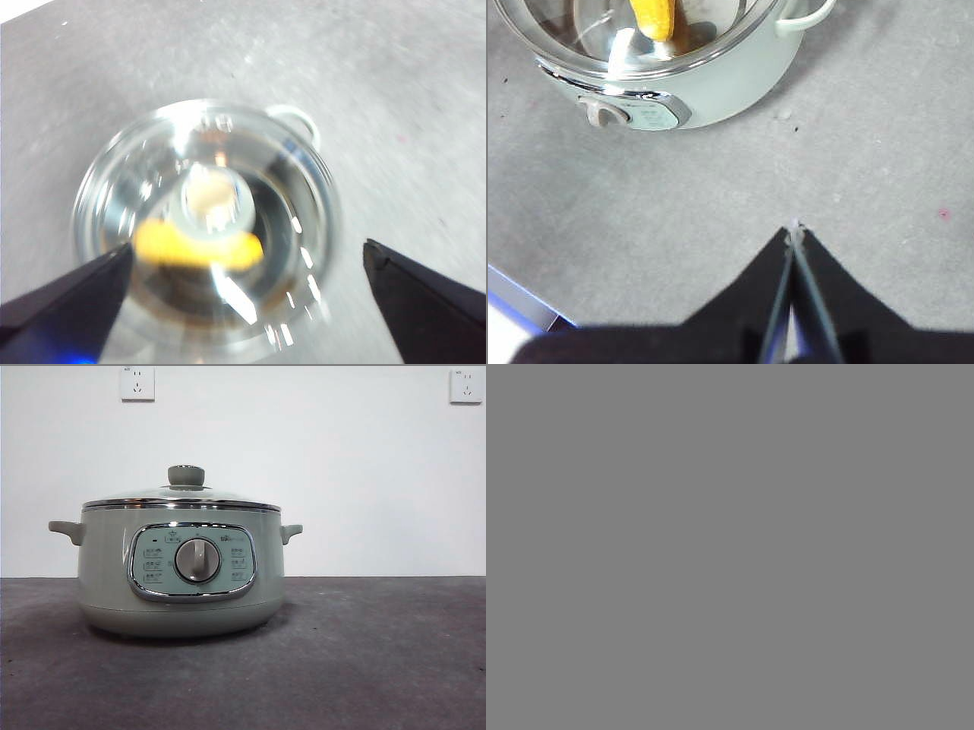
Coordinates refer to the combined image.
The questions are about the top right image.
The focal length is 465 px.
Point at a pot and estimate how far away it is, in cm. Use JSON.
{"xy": [697, 83], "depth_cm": 34.7}
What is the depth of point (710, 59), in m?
0.328
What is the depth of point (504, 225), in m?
0.441
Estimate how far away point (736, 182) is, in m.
0.444
